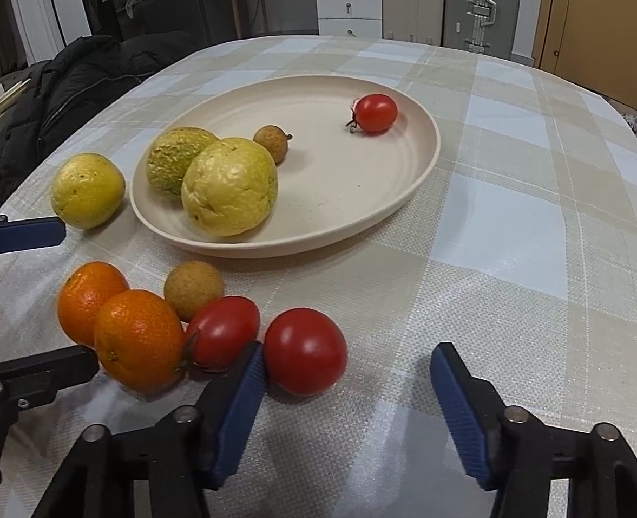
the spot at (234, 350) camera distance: 120 mm
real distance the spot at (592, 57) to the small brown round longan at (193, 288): 2819 mm
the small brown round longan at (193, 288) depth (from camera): 133 mm
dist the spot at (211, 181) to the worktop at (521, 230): 166 mm
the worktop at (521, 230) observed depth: 163 mm
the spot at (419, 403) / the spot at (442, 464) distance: 26 mm
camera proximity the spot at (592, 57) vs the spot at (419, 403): the spot at (419, 403)
